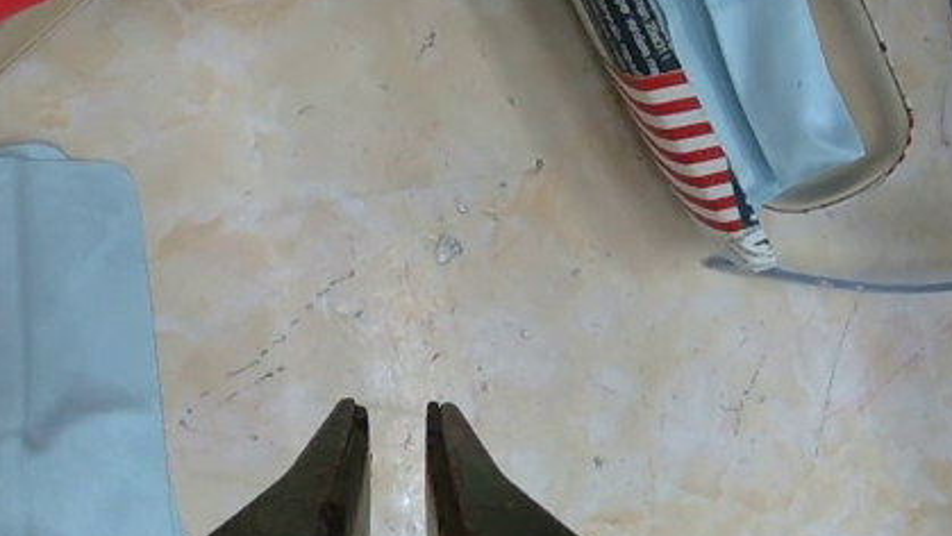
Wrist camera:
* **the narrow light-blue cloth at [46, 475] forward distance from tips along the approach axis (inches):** 1.4
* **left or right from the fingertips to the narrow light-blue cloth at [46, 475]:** left
